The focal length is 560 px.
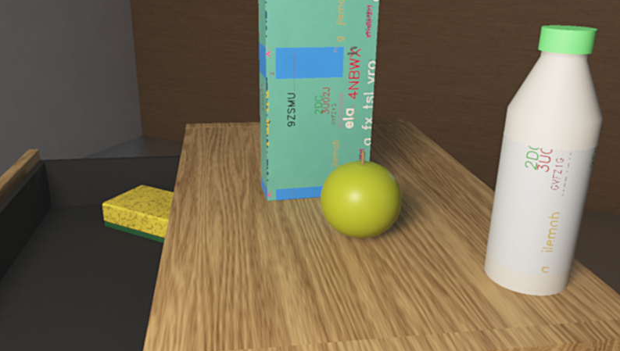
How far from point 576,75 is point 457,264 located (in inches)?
5.94

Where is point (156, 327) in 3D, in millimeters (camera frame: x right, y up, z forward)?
(-89, -89, 322)

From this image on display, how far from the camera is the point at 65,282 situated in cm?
53.9

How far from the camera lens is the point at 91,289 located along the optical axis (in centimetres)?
52.9

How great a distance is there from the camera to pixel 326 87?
0.474m

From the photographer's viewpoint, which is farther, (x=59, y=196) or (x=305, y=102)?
(x=59, y=196)

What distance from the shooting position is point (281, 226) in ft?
1.481

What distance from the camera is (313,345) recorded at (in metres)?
0.310

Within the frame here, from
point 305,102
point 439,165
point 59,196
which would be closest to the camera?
point 305,102

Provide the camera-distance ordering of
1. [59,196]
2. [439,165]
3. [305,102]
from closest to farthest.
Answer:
[305,102], [439,165], [59,196]

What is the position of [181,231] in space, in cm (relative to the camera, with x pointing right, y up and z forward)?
(-10.2, -4.4, 44.0)

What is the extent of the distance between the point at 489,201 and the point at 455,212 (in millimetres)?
45

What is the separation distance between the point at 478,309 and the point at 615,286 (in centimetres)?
230.2

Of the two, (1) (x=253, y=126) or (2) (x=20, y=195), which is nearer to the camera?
(2) (x=20, y=195)

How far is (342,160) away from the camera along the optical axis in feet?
1.644

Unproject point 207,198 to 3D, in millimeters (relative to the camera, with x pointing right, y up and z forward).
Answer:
(-92, -21, 501)

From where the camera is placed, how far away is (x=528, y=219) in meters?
0.348

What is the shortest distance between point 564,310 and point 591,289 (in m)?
0.038

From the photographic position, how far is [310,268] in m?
0.389

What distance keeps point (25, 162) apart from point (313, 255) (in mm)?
413

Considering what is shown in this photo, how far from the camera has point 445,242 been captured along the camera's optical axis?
43.0cm

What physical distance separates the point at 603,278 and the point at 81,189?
7.513 feet
